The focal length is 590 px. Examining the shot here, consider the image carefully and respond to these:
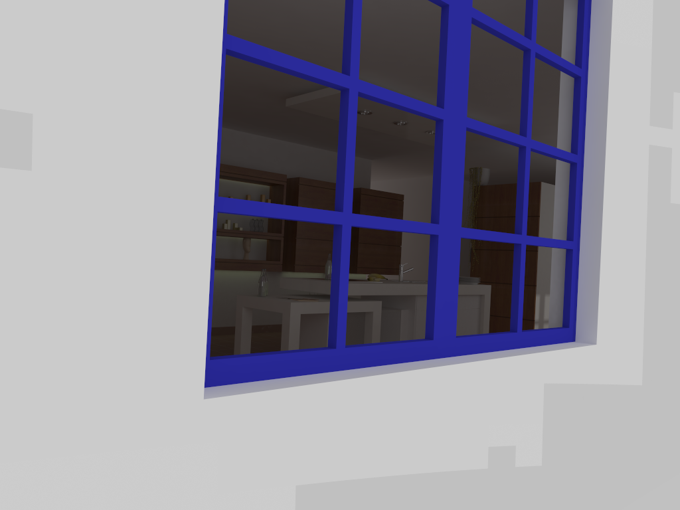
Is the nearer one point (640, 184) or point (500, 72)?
point (640, 184)

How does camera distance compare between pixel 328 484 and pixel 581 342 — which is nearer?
pixel 328 484

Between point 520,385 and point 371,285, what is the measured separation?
10.2 ft

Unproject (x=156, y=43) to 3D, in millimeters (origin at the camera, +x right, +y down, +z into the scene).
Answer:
(-321, -369, 1029)

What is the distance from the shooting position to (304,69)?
1.36 meters

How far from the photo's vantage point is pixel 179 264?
1.07 meters

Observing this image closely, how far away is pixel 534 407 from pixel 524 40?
4.06 feet

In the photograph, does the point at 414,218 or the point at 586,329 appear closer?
the point at 586,329

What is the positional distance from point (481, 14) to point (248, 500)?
1531 mm

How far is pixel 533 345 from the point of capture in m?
2.11

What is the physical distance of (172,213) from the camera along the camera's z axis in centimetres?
106

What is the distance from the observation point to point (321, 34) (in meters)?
3.97

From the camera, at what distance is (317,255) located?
7655mm

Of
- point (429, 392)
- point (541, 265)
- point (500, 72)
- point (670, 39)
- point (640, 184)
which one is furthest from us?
point (541, 265)

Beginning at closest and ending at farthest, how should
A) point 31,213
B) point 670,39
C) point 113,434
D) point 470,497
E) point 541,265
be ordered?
point 31,213 → point 113,434 → point 470,497 → point 670,39 → point 541,265

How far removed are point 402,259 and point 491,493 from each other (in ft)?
28.8

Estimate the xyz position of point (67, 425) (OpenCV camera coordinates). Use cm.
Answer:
(-44, 27, 95)

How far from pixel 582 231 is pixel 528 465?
94 cm

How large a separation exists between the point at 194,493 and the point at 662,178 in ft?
8.15

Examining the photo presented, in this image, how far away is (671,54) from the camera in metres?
2.71

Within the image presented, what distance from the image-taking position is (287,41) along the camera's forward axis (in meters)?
4.14

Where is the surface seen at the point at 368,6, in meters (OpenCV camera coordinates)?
(0.17, -1.48, 3.51)

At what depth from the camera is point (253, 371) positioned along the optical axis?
1285 mm
